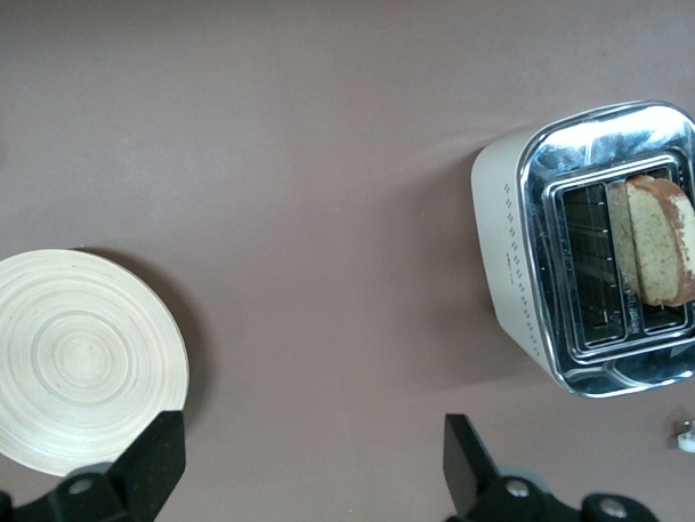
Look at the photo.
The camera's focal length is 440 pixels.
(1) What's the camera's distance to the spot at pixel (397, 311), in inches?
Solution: Approximately 22.2 in.
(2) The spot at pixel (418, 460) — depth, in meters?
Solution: I'd say 0.598 m.
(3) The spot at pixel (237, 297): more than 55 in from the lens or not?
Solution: No.
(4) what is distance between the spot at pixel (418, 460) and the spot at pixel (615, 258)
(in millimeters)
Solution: 376 mm
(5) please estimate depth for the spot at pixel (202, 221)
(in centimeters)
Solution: About 55.0 cm.
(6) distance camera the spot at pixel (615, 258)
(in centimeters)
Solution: Estimated at 37.9 cm.
